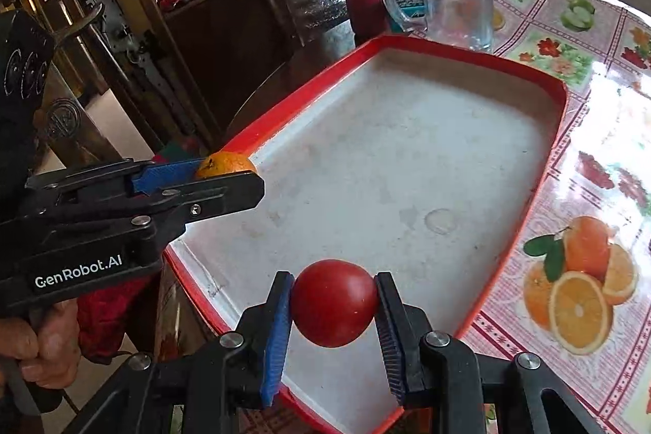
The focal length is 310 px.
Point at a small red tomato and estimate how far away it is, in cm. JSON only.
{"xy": [333, 298], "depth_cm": 10.1}
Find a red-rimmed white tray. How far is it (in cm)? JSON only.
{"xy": [406, 161], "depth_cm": 21.8}
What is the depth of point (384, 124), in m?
0.250
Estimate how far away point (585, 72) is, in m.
0.240
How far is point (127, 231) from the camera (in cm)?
8.2
